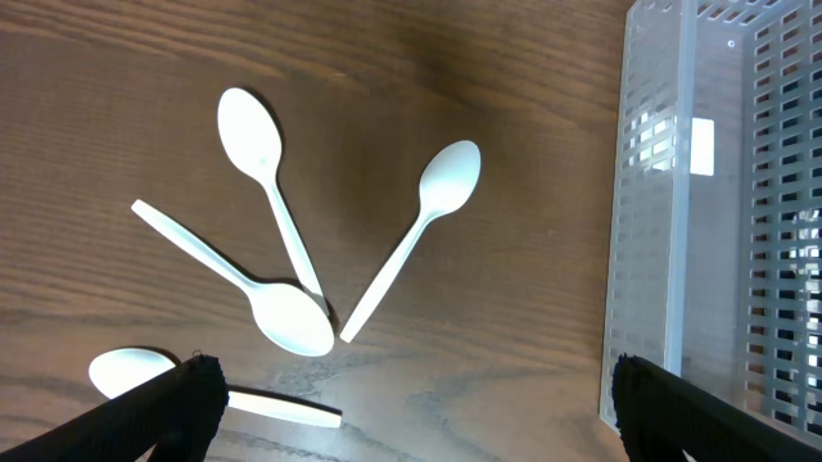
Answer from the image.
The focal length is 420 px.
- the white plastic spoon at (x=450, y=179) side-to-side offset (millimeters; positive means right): 26
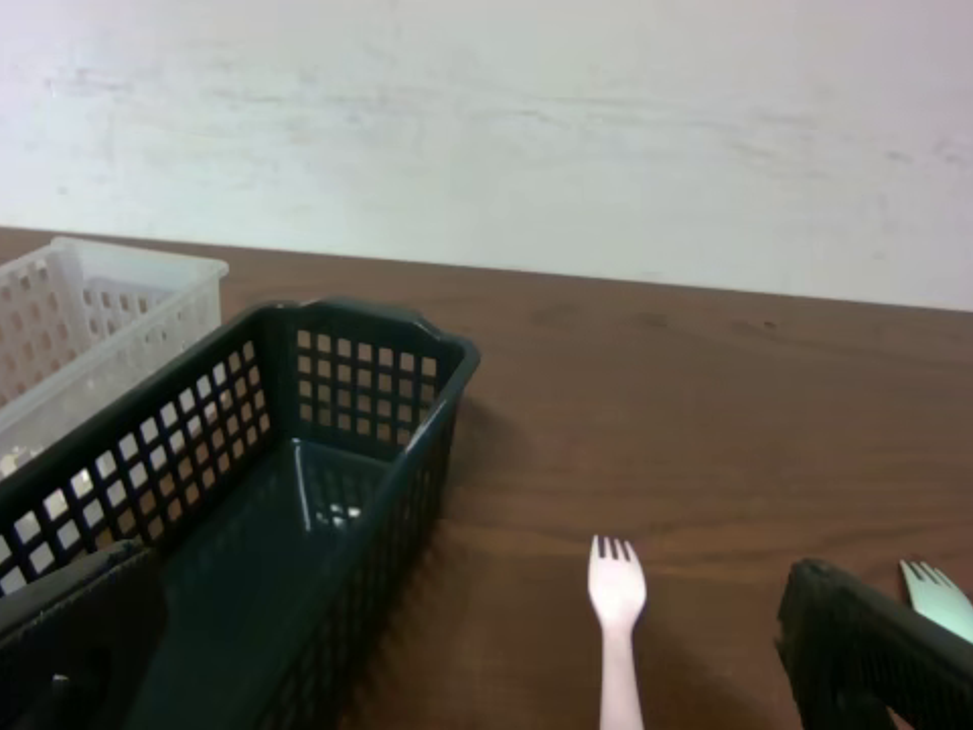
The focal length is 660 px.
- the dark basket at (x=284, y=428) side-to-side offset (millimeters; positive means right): -104
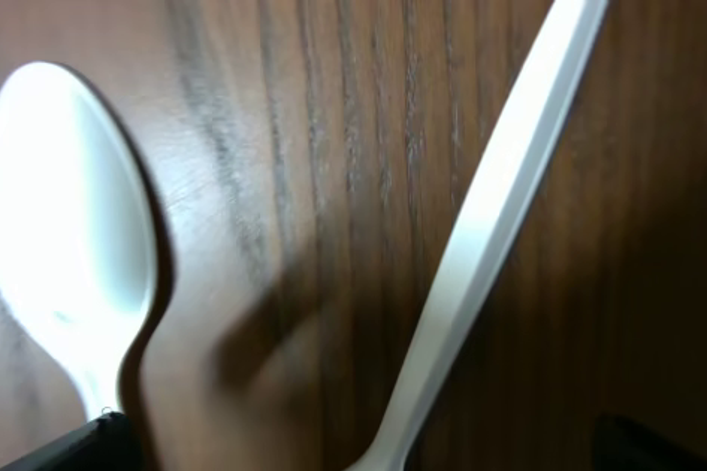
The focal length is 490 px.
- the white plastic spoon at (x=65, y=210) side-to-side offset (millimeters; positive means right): -61
